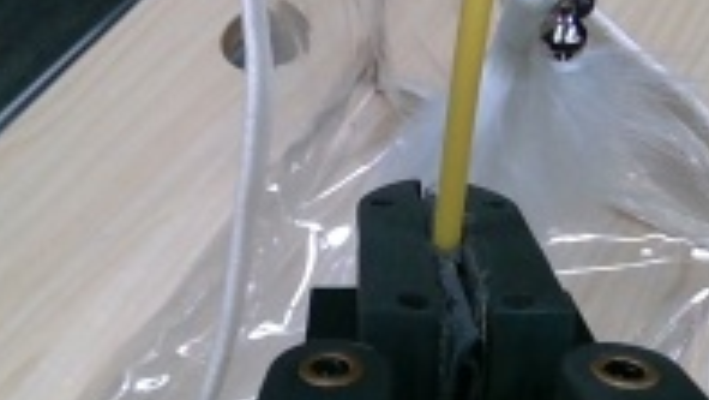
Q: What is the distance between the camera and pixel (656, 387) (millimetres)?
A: 71 millimetres.
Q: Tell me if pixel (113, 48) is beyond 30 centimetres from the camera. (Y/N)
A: Y.
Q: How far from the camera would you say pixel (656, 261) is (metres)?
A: 0.349 metres.
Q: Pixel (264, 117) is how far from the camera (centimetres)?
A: 18.5 centimetres.
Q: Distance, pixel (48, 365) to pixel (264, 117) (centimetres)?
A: 23.3 centimetres.
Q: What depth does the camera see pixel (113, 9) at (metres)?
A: 1.371 metres.
